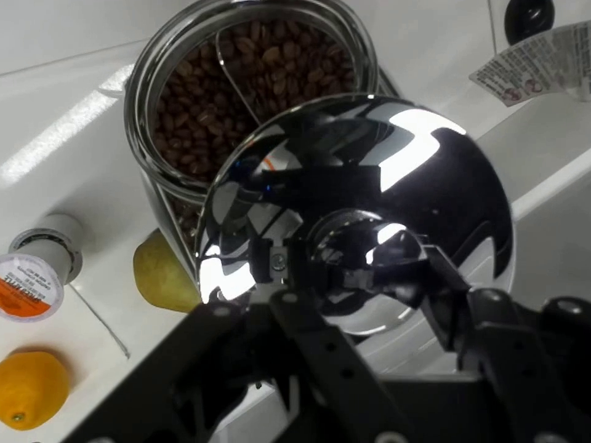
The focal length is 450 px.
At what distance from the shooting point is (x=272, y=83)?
0.844ft

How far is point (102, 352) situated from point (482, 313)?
0.395 m

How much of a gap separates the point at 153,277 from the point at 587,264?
29.3 centimetres

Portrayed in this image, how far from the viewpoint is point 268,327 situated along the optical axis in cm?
12.0

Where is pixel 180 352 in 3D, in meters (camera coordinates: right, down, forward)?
(-0.026, 0.030, 0.101)

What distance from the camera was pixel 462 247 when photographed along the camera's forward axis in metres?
0.191

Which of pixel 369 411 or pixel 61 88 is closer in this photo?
pixel 369 411

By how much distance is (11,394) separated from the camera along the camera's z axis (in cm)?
35.8

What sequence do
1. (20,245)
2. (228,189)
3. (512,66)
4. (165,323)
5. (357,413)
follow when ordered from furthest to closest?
(165,323) → (20,245) → (512,66) → (228,189) → (357,413)

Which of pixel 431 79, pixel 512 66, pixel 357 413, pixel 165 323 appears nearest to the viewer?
pixel 357 413

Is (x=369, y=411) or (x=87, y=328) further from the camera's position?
(x=87, y=328)

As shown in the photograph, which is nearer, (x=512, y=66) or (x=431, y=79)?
(x=512, y=66)

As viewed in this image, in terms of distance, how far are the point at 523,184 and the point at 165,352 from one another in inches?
12.42

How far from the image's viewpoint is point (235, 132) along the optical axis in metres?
0.272

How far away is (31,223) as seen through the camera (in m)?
0.365

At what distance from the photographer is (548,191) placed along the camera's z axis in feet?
1.089

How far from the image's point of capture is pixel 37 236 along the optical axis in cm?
32.3

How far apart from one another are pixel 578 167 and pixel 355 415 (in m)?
0.327

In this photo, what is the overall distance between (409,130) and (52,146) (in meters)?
0.288

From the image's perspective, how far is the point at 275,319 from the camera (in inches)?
4.63

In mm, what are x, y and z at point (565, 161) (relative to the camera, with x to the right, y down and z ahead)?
(195, -43, 333)

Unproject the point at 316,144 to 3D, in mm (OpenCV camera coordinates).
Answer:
(8, -30, 177)

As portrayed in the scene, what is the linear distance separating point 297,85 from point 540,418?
0.220 m
